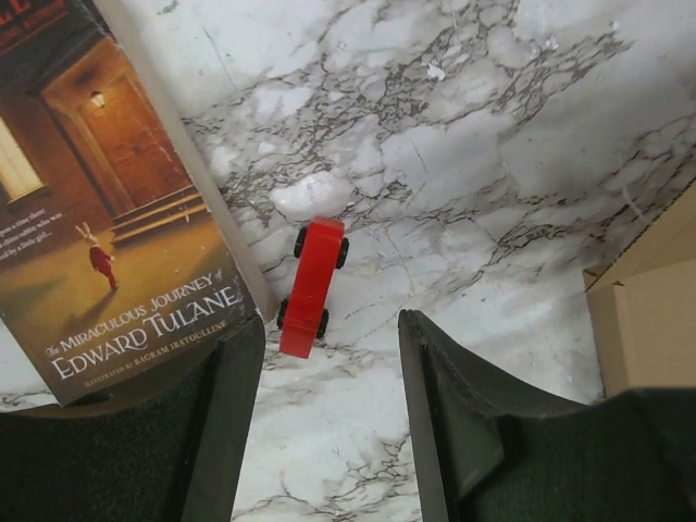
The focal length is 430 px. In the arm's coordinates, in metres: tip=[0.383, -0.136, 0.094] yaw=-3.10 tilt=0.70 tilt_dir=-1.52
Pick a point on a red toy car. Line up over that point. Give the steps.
Red toy car: at (322, 245)
Where the gripper would land: (338, 277)
Gap right in the picture ~ -0.005 m
Gap up in the picture ~ 0.022 m
Picture right, in the arm's axes = (cos(yaw), sin(yaw)) = (cos(-3.10), sin(-3.10)) = (-0.999, -0.042)
Picture up, in the arm's axes = (-sin(yaw), cos(yaw)) = (0.042, -0.999)
Move = gap right * picture right + gap up * picture up = -0.005 * (-0.999, -0.042) + 0.022 * (0.042, -0.999) = (0.006, -0.022) m
Goal = tip + move = (0.383, -0.136) + (0.006, -0.022) = (0.389, -0.158) m
Distance to move = sqrt(0.006**2 + (-0.022)**2) = 0.023 m
Lined up before the move (within 0.02 m)? 0.023 >= 0.02, so no
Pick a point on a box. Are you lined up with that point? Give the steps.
Box: at (642, 298)
Where the gripper would land: (338, 277)
Gap right in the picture ~ 0.158 m
Gap up in the picture ~ -0.012 m
Picture right, in the arm's axes = (cos(yaw), sin(yaw)) = (cos(-3.10), sin(-3.10)) = (-0.999, -0.042)
Picture up, in the arm's axes = (-sin(yaw), cos(yaw)) = (0.042, -0.999)
Move = gap right * picture right + gap up * picture up = 0.158 * (-0.999, -0.042) + (-0.012) * (0.042, -0.999) = (-0.158, 0.005) m
Goal = tip + move = (0.383, -0.136) + (-0.158, 0.005) = (0.225, -0.131) m
Distance to move = sqrt((-0.158)**2 + 0.005**2) = 0.158 m
Lined up (within 0.02 m)? 0.158 >= 0.02, so no
